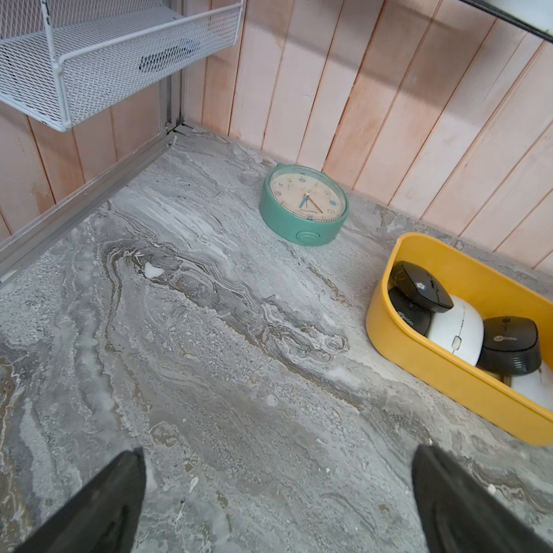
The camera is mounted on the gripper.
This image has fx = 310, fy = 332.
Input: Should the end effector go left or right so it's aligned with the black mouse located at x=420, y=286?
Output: Right, as far as I can tell.
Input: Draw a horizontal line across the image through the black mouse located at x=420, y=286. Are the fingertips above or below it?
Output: The fingertips appear below the black mouse located at x=420, y=286 in the image.
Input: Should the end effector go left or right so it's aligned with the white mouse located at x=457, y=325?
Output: Right, as far as I can tell.
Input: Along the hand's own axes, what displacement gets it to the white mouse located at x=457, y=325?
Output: It's 7.7 inches right, 4.1 inches down and 8.7 inches forward.
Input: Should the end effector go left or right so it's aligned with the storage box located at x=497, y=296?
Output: Right, as far as I can tell.
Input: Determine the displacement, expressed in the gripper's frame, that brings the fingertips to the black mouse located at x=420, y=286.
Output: The TCP reaches the black mouse located at x=420, y=286 after a tool-frame translation of 6.1 inches right, 2.7 inches down and 9.3 inches forward.
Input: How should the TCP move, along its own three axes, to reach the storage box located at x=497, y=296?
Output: In the tool frame, the offset from the fingertips to the storage box located at x=497, y=296 is 10.6 inches right, 3.9 inches down and 10.7 inches forward.
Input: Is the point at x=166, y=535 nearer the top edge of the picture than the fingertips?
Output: No.
